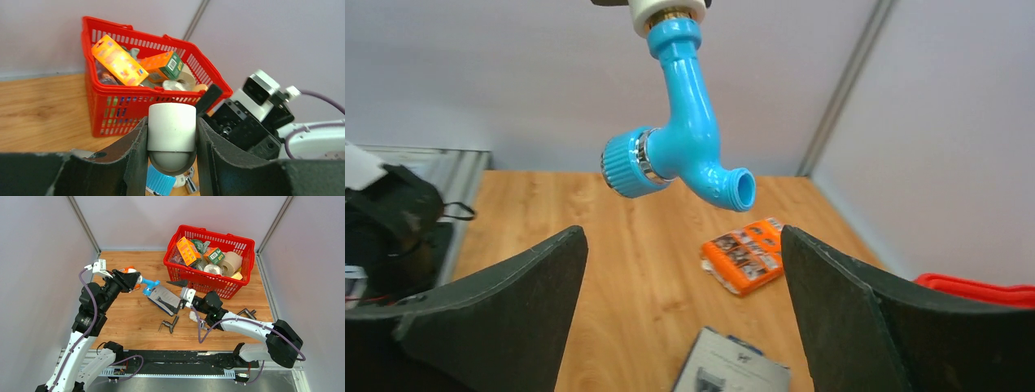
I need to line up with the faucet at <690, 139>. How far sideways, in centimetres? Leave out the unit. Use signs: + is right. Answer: 0.8
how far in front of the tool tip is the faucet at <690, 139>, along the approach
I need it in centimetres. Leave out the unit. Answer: 4.3
